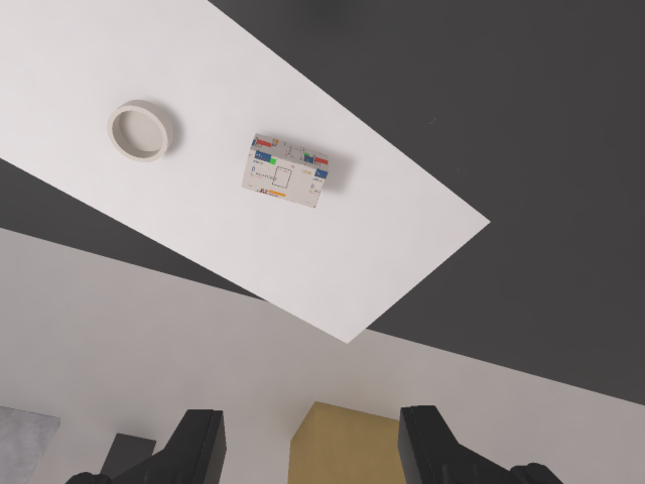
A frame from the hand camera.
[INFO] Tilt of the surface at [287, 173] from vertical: 90 degrees
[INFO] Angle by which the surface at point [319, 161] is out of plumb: 0 degrees
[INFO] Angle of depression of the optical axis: 55 degrees
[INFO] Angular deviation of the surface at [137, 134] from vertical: 90 degrees
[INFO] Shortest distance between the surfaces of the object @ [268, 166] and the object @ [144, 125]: 73 millimetres
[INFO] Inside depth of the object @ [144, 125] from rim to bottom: 15 millimetres
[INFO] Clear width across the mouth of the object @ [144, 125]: 44 millimetres
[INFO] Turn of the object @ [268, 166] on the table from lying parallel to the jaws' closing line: 17 degrees
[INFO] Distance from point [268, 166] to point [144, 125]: 124 millimetres
